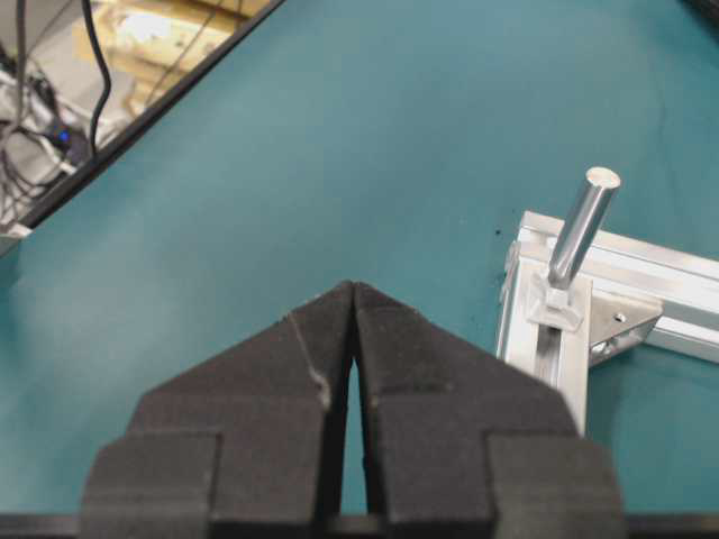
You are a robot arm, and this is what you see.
viewer distance to the corner pin (m): 0.25
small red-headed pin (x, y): Not in the image.
point [191, 255] to point [69, 385] straight line (m): 0.07
point [394, 277] z-depth (m): 0.31
